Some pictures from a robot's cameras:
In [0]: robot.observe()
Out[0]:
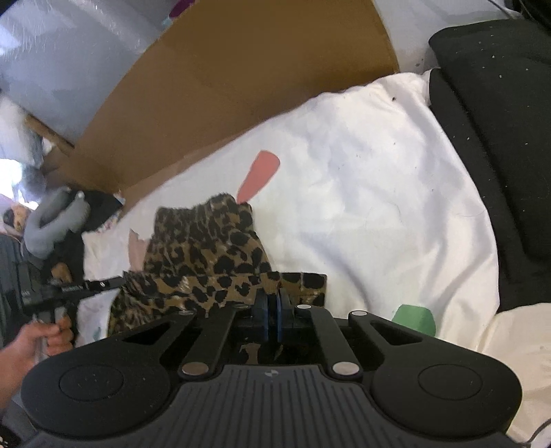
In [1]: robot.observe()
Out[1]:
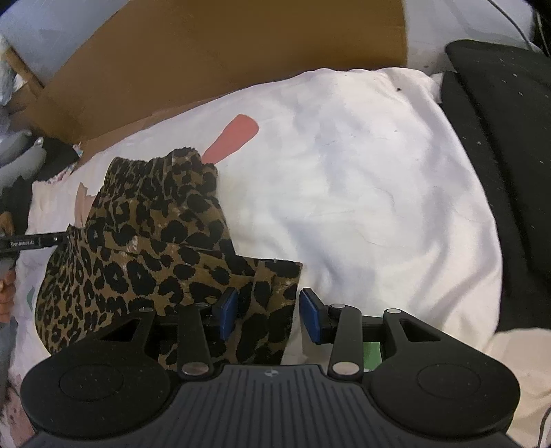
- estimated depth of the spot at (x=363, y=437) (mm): 31
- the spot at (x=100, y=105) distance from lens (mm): 352
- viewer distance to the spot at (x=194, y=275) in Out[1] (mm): 143
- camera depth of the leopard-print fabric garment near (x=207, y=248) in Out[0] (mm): 239
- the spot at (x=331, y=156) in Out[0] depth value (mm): 219
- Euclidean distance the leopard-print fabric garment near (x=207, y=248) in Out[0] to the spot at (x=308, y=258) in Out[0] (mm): 97
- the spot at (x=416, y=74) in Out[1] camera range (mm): 180
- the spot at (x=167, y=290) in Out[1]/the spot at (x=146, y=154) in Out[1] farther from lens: spot at (x=146, y=154) in Out[1]
